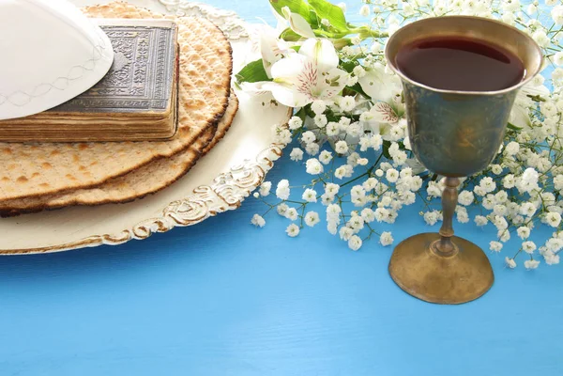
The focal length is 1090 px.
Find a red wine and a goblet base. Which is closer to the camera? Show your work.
Red wine: pixel (460, 64), depth ≈ 56.7 cm
Goblet base: pixel (441, 270), depth ≈ 62.3 cm
Compare the depths: 56.7 < 62.3
Closer: red wine
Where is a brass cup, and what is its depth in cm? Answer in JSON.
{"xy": [452, 157], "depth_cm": 56.6}
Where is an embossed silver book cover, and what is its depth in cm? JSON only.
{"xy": [133, 70], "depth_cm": 68.2}
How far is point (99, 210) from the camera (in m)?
0.646
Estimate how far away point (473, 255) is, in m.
0.635
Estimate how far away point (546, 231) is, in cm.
65.3
